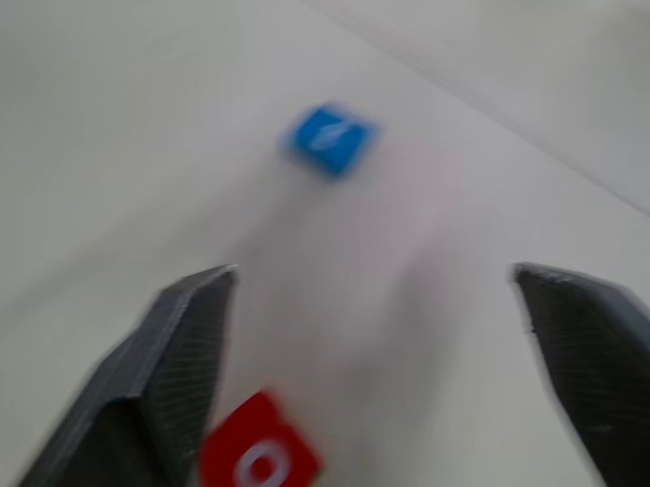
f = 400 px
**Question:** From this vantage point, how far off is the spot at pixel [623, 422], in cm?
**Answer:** roughly 6.4 cm

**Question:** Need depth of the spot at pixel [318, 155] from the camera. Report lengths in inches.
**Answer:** roughly 7.0 in

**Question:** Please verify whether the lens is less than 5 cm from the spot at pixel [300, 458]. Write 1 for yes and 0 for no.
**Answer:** 0

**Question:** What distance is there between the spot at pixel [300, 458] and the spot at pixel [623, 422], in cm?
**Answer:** roughly 8.4 cm

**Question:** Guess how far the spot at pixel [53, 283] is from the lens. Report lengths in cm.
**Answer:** roughly 13.5 cm

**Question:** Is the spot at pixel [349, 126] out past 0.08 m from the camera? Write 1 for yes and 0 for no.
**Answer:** 1

